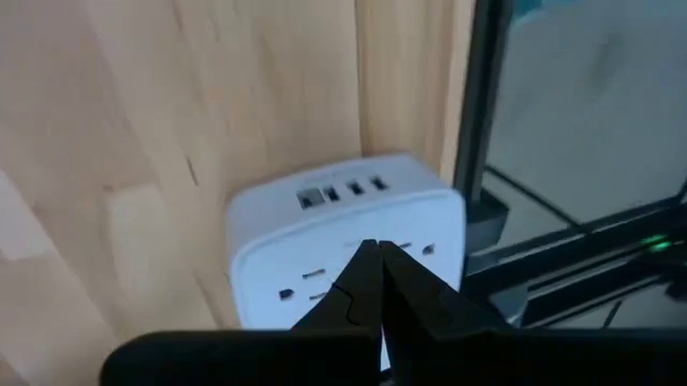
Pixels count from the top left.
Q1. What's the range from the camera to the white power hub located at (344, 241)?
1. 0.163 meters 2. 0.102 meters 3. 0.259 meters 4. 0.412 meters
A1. 1

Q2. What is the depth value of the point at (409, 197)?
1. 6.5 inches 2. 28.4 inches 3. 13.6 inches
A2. 1

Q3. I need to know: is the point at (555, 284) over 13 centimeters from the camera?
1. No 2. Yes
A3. 2

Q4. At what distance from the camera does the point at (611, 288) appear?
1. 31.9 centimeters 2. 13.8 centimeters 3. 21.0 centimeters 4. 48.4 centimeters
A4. 1

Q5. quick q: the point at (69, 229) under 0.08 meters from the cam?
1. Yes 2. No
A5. 2

